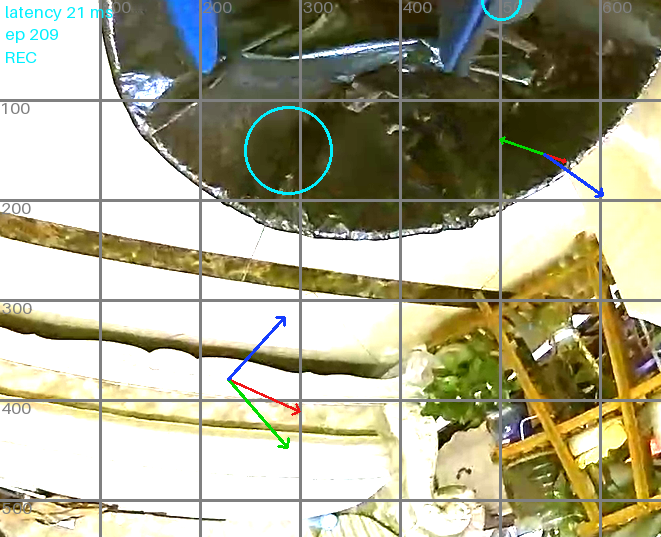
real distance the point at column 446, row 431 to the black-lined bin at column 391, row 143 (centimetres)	243
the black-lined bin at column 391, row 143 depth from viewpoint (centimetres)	31
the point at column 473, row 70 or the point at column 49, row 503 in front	point at column 473, row 70
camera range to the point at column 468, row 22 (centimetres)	9
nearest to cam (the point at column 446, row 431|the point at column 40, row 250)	point at column 40, row 250
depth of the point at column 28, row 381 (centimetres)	113
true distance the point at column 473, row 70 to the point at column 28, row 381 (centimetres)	131
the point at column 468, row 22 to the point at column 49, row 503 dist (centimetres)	150
